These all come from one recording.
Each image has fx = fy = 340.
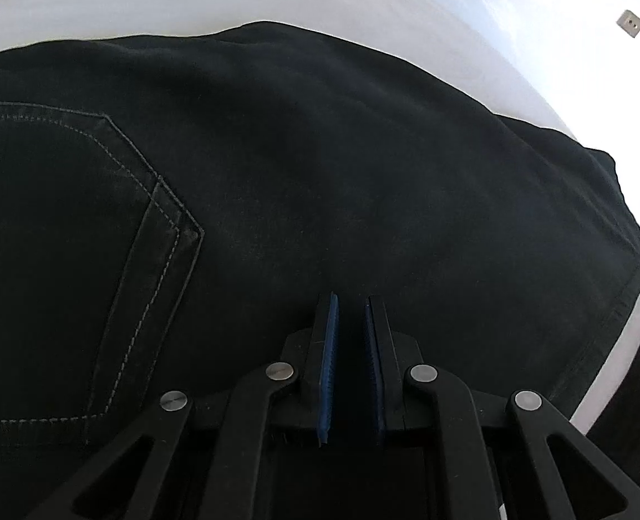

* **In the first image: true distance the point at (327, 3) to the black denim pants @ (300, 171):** 25.8 cm
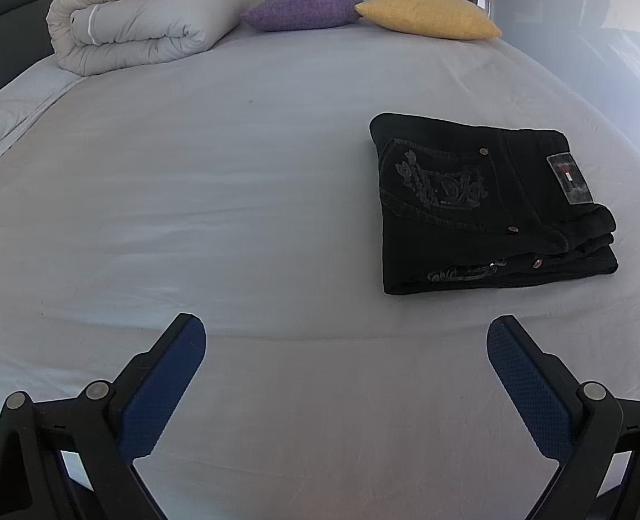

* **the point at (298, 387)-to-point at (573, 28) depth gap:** 93.4 cm
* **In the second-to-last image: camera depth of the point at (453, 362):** 13.8 cm
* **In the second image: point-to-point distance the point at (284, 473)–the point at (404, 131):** 37.6 cm
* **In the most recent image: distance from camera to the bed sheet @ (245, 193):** 34.8 cm
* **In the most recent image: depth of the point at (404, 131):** 38.7 cm
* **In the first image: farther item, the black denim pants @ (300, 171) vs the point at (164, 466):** the black denim pants @ (300, 171)
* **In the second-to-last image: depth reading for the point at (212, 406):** 7.4 cm
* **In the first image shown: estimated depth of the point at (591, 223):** 20.5 cm
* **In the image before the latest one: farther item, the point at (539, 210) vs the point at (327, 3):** the point at (327, 3)
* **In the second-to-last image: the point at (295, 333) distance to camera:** 10.1 cm
